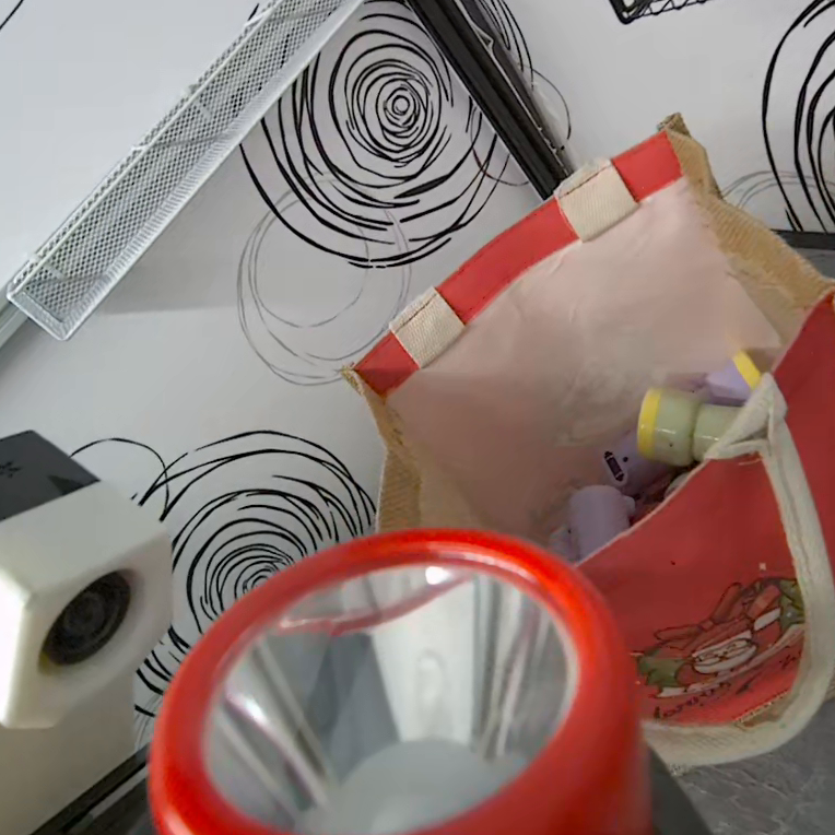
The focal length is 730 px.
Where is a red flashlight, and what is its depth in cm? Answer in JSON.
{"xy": [366, 659], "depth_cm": 8.6}
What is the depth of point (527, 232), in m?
0.453
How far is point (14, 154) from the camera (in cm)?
62.8
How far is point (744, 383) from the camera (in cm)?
47.6
